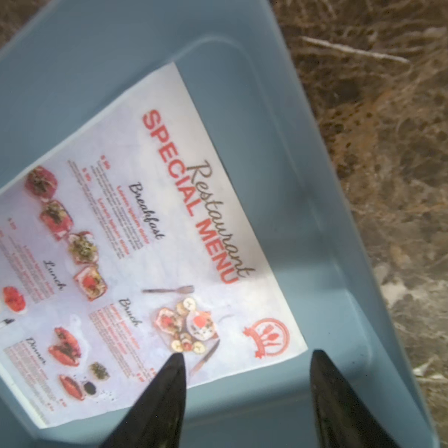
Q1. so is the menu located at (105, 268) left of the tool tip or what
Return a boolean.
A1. true

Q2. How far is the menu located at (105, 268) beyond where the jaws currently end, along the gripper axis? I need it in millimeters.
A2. Roughly 47 millimeters ahead of the tips.

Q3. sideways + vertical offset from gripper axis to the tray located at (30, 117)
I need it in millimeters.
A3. Shift 103 millimeters to the left and 76 millimeters up.

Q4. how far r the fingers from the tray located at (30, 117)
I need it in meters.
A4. It's 0.14 meters.

